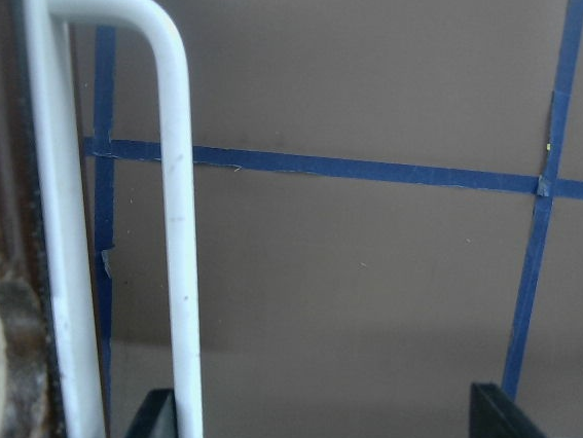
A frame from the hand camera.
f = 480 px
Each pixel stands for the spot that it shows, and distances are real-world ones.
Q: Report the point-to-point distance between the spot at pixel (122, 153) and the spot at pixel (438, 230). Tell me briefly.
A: Roughly 17.5 centimetres in a straight line.
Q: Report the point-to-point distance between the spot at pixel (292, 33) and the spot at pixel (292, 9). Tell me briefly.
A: Roughly 1.1 centimetres in a straight line.
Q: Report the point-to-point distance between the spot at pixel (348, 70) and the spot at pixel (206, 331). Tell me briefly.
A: Roughly 16.2 centimetres in a straight line.
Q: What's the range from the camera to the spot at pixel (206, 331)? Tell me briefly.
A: Maybe 26.9 centimetres.
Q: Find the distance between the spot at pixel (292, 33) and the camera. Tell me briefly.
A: Maybe 24.2 centimetres.
